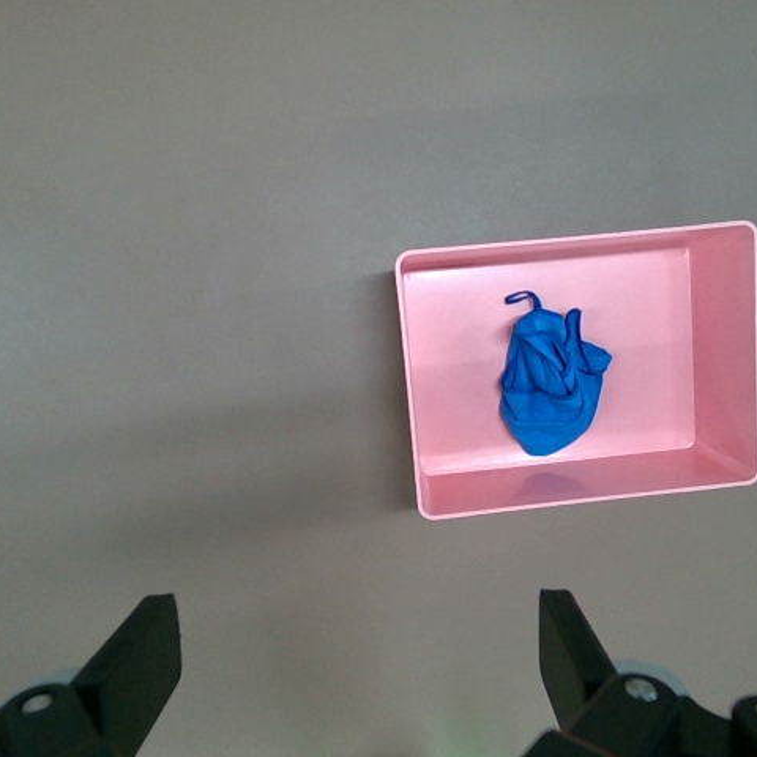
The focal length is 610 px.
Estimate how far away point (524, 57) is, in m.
0.591
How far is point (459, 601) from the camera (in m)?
0.672
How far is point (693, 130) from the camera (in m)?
0.607
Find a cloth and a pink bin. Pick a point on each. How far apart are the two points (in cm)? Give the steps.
Cloth: at (551, 382), depth ≈ 60.6 cm
Pink bin: at (667, 298), depth ≈ 63.0 cm
Gap across the image ≈ 15.4 cm
Depth gap = 63.0 − 60.6 = 2.4 cm
Distance = √(gap across the image² + depth gap²) = √(15.4² + 2.4²) = 15.6 cm
